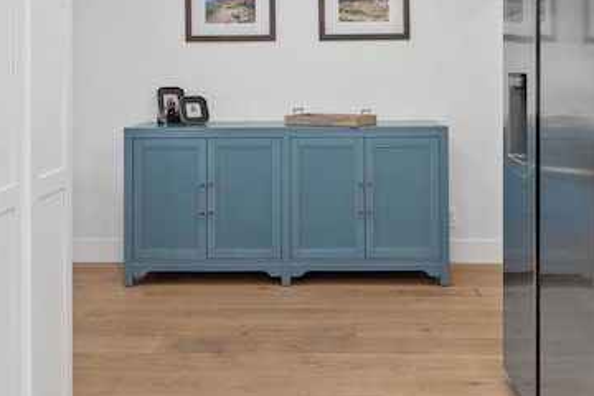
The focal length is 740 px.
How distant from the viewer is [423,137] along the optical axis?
425 cm

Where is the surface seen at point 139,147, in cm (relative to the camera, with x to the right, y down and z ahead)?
(-92, -29, 433)

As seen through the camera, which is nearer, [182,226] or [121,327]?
[121,327]

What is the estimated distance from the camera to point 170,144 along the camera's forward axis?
433cm

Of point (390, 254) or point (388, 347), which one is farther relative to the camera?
point (390, 254)

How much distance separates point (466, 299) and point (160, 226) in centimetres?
178

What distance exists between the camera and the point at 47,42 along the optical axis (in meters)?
1.93

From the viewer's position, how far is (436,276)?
14.3ft

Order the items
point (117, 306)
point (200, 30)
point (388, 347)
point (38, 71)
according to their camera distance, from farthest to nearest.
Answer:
point (200, 30)
point (117, 306)
point (388, 347)
point (38, 71)

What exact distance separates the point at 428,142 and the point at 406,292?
0.86m

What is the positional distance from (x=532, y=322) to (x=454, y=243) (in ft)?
8.15

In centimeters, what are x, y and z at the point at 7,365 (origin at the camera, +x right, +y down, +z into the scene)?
(-68, 39, 178)

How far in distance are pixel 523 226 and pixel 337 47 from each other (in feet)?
8.57

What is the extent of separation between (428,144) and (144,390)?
2.20 m

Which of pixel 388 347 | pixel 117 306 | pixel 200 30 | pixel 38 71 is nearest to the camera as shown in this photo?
pixel 38 71

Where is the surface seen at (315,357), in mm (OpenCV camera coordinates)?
(80, 664, 3159)

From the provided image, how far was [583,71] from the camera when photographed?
1810 mm

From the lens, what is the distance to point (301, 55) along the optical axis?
4720mm

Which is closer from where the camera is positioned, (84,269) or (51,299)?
(51,299)

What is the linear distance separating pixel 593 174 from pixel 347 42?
3.09 metres

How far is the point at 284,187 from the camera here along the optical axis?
432 centimetres

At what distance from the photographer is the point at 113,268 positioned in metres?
4.78

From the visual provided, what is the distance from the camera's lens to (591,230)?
181 cm
